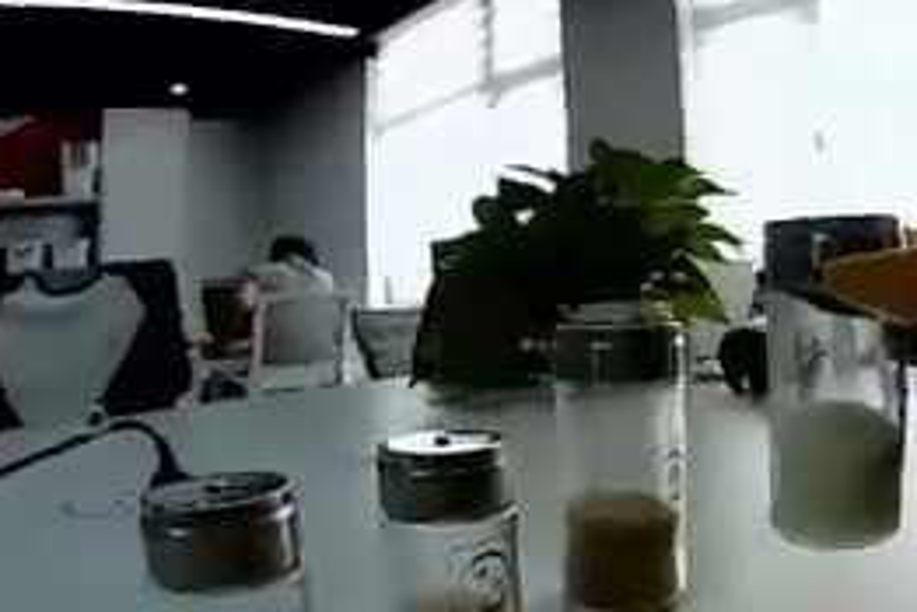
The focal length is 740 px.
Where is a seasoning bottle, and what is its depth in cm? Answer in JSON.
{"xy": [446, 491], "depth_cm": 22.3}
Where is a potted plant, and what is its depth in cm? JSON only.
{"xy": [617, 232], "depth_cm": 97.9}
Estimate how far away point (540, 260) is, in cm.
102.8
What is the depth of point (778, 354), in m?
0.261
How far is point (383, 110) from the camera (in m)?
4.158
